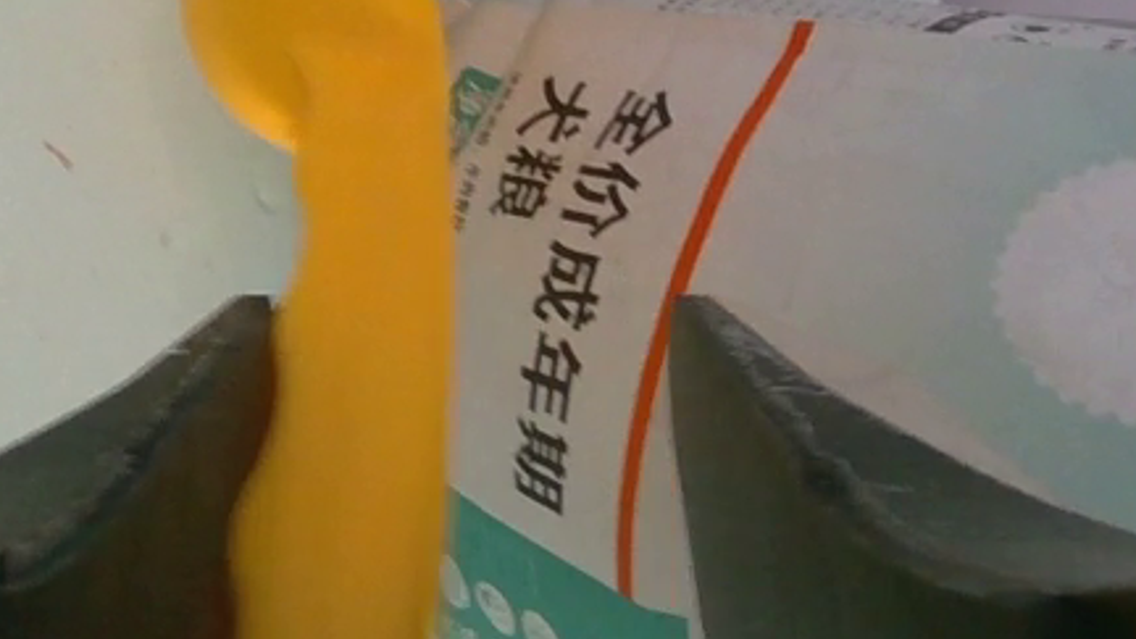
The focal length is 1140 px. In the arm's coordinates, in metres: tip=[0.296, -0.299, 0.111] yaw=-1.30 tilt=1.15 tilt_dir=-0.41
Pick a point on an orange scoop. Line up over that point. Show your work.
Orange scoop: at (345, 216)
Spot straight below the gripper: (438, 326)
Offset right in the image ≈ -0.004 m
Offset up in the image ≈ 0.015 m
Image right, in the arm's axes = (cos(yaw), sin(yaw)) = (cos(-1.30), sin(-1.30)) = (0.267, -0.964)
Image up, in the arm's axes = (-sin(yaw), cos(yaw)) = (0.964, 0.267)
Move = offset right × image right + offset up × image up = -0.004 × (0.267, -0.964) + 0.015 × (0.964, 0.267) = (0.013, 0.008) m
Goal = tip + move = (0.296, -0.299) + (0.013, 0.008) = (0.309, -0.291) m
Distance to move = √(0.013² + 0.008²) = 0.015 m
Lined up already (within 0.02 m)? 0.015 < 0.02, so yes
